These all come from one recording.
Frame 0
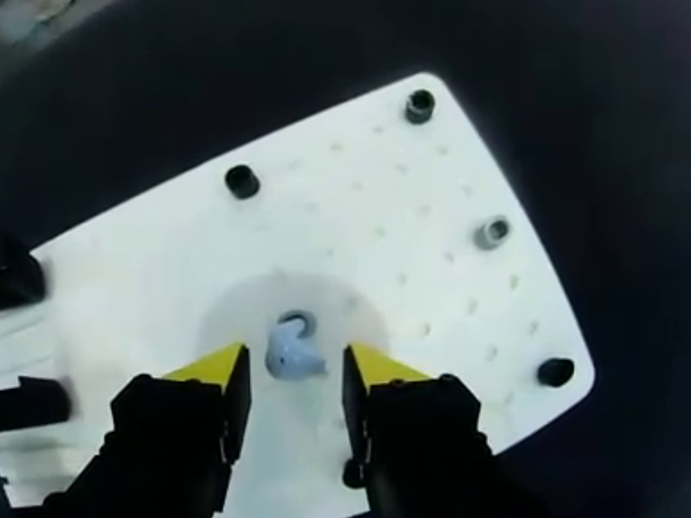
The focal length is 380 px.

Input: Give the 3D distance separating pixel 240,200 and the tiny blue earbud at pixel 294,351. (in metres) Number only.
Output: 0.070
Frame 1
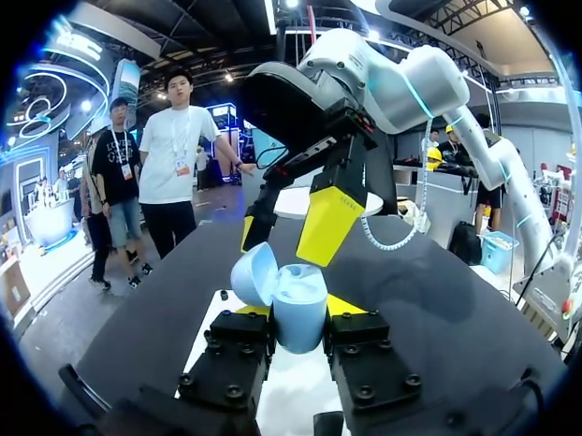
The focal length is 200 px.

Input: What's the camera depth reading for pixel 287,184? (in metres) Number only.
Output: 0.212
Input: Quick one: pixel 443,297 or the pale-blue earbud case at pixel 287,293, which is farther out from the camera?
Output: pixel 443,297
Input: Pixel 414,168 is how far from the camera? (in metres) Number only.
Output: 2.151
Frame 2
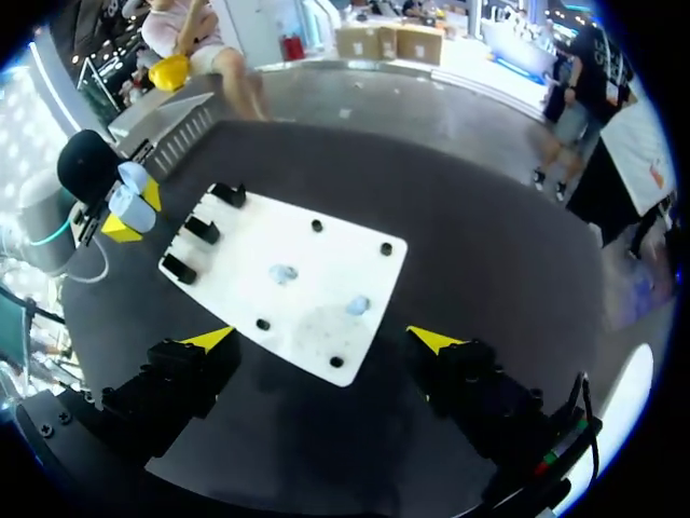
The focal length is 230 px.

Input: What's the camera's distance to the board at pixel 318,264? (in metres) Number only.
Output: 0.236
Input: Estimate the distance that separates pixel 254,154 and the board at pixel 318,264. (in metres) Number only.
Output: 0.233
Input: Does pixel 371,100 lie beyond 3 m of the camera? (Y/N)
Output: N
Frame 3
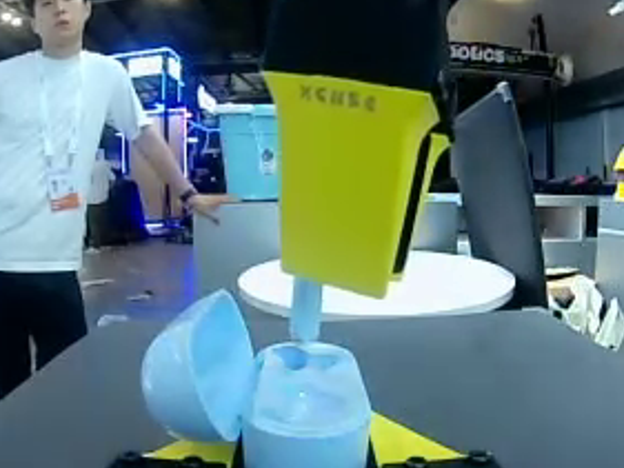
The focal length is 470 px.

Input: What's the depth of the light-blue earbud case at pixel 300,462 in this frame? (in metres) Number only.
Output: 0.084
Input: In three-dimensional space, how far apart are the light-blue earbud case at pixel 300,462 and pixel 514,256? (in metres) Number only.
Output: 1.066
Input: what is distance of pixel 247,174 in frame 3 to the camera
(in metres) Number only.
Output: 1.473
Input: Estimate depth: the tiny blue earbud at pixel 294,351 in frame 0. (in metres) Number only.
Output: 0.108
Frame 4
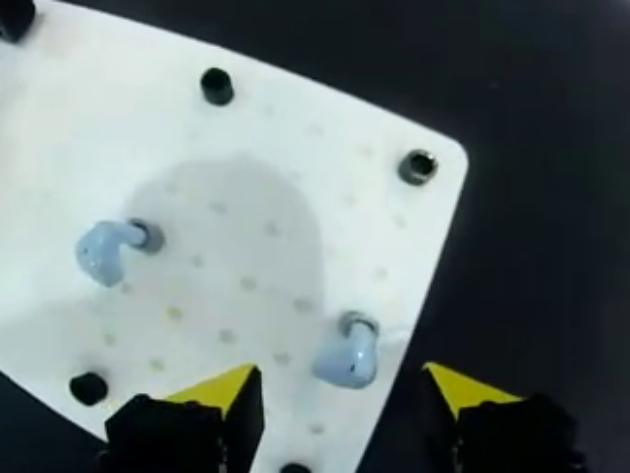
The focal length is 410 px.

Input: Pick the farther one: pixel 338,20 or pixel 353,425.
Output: pixel 338,20
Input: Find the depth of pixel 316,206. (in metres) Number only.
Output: 0.144
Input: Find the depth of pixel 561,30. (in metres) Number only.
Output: 0.168
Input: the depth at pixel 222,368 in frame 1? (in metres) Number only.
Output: 0.051
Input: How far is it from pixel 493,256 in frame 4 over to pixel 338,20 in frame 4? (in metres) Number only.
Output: 0.119
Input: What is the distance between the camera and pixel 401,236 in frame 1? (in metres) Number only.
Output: 0.457
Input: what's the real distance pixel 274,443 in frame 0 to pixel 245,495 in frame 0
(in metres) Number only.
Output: 0.027
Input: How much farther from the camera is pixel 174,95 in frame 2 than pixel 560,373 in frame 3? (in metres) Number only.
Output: 0.238
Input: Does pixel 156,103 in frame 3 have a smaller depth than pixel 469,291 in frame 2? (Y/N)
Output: N
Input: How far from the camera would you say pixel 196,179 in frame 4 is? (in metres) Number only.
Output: 0.142
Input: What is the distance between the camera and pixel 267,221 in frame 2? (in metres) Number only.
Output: 0.269
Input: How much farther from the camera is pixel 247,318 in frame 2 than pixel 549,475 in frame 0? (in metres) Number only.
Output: 0.097
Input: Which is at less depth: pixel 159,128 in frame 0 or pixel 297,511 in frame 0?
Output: pixel 297,511 in frame 0
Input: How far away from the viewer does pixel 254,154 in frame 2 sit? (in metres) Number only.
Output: 0.341
